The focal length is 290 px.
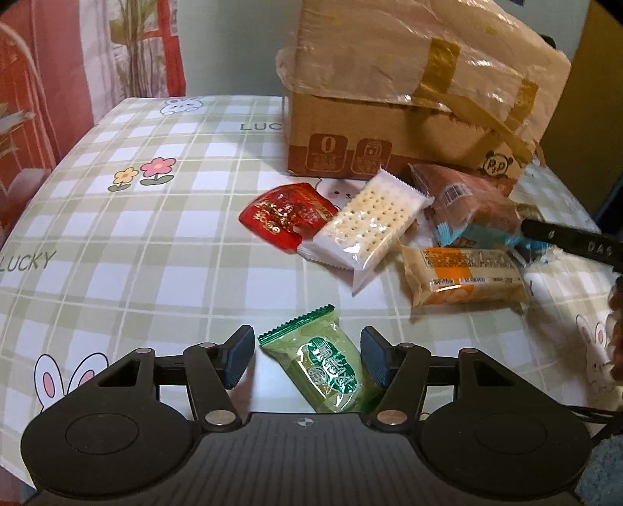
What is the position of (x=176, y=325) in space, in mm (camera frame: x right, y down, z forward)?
(-86, 42, 177)

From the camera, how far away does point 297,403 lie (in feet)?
0.51

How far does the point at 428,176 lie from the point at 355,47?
138 millimetres

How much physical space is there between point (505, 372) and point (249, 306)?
158 mm

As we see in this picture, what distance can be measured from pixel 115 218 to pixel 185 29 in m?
1.00

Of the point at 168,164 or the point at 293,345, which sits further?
the point at 168,164

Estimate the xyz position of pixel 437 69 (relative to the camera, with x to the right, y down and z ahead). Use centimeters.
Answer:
(11.1, -16.4, 18.8)

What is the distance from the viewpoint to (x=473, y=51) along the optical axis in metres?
0.17

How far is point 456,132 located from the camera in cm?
23.9

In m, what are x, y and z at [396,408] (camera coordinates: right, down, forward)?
(0.022, 0.036, 0.064)

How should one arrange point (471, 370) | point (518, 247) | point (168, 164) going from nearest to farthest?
point (471, 370)
point (518, 247)
point (168, 164)

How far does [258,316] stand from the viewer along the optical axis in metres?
0.19

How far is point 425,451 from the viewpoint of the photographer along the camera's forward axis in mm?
47

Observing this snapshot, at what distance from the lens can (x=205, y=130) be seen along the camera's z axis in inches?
13.23

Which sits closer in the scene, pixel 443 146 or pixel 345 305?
pixel 345 305

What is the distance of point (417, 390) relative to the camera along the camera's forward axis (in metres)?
0.07

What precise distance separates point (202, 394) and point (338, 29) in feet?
0.78

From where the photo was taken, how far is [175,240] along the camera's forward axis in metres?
0.22

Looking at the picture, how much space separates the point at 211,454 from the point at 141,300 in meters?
0.17

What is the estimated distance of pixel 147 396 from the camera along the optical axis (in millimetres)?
63

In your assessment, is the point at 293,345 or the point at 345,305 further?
the point at 345,305

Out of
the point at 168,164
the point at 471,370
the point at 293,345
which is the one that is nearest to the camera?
the point at 471,370

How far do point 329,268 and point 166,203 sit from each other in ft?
0.53
